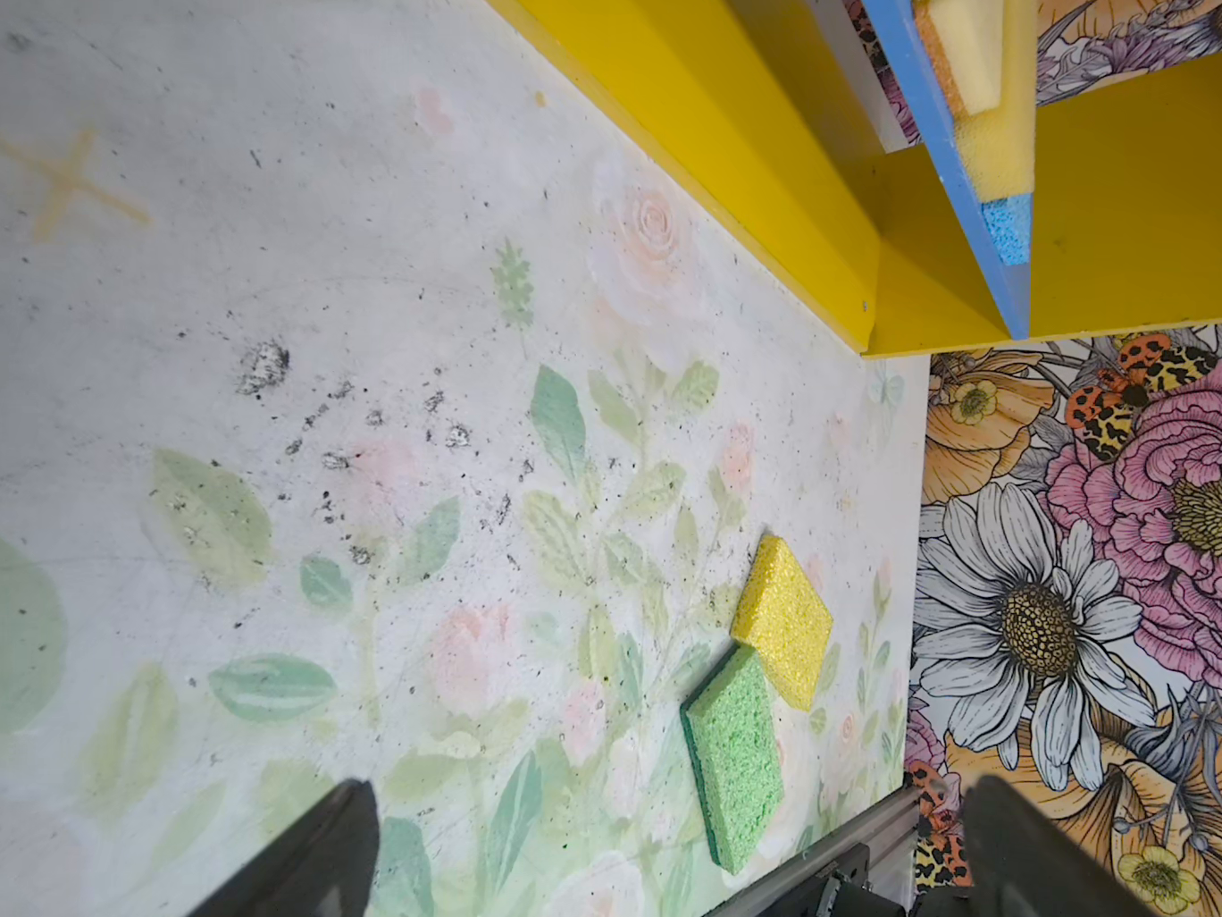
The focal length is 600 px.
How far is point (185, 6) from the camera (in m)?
0.173
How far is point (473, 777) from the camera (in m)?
0.251
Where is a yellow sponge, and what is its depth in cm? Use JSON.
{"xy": [781, 621], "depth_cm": 43.3}
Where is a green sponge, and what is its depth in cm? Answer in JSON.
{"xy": [727, 714], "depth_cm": 37.4}
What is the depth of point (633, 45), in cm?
30.7
